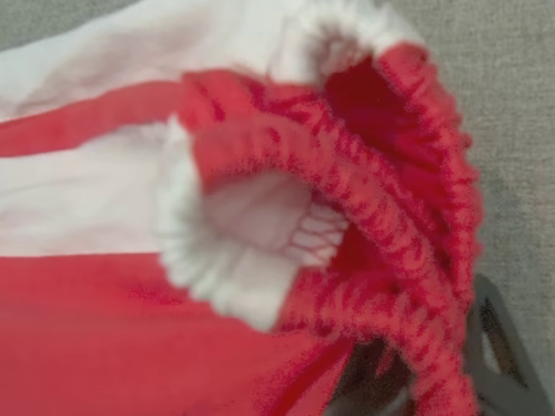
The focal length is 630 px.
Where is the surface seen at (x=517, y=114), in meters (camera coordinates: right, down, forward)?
(0.057, -0.023, 0.144)

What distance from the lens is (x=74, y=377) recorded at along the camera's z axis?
0.157 meters

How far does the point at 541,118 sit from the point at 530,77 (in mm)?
11

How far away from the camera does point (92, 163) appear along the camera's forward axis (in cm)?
16.9

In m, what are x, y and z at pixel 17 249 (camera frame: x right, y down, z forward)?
(-0.066, 0.011, 0.180)

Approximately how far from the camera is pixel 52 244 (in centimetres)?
17.4

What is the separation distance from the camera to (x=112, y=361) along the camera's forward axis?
152mm

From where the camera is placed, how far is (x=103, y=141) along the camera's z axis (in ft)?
0.556

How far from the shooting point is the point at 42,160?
179mm

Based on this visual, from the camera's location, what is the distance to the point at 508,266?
135 millimetres

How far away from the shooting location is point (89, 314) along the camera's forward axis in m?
0.160

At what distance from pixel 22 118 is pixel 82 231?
0.141ft

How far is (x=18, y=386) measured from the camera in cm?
16.5

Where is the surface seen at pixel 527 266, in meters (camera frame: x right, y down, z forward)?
(0.056, 0.013, 0.133)
